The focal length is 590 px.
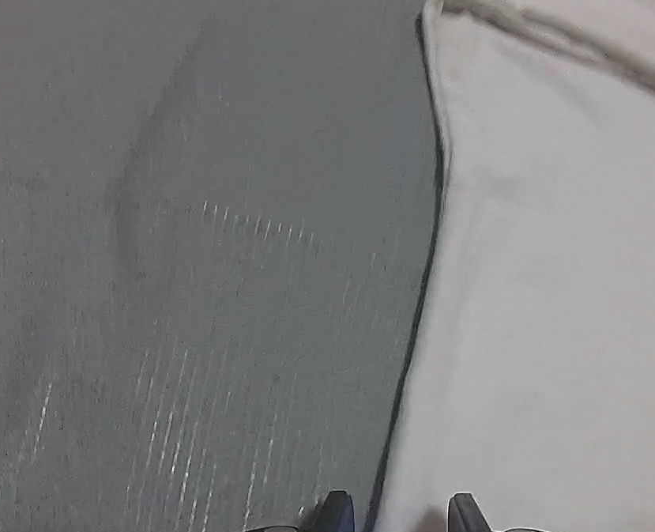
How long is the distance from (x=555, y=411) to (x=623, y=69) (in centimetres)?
24.4

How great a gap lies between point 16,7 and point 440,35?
8.80 inches

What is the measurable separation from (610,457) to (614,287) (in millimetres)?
80

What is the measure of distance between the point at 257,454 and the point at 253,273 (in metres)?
0.064

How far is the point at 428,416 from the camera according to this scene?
19.6 centimetres

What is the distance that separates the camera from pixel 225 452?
0.177 metres

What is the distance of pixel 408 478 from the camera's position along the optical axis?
184 millimetres

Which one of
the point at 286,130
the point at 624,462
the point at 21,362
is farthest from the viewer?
the point at 286,130

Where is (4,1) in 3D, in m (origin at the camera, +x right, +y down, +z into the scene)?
(-0.170, -0.143, 0.252)

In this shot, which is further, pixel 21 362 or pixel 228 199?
pixel 228 199

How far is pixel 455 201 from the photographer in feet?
0.799

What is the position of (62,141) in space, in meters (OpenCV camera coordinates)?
(-0.108, -0.054, 0.220)

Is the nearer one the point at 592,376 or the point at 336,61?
the point at 592,376

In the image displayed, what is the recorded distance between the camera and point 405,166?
24.9 centimetres

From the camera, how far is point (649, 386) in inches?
8.77

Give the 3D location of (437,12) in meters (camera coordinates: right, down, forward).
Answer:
(0.057, -0.145, 0.307)

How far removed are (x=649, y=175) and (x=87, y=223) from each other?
276 mm

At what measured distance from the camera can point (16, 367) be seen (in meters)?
0.175

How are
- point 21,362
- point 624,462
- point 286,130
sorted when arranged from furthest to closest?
point 286,130, point 624,462, point 21,362

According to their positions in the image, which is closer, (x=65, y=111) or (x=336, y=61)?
(x=65, y=111)

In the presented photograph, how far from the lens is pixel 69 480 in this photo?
0.533ft

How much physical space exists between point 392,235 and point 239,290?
0.212 feet

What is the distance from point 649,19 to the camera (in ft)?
1.169
